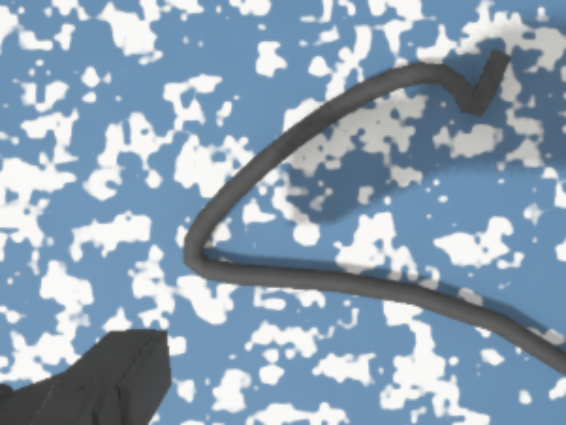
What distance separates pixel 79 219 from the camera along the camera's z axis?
211 millimetres

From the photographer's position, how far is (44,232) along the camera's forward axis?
0.213 m

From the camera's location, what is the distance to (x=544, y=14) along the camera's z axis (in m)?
0.191

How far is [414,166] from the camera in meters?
0.198
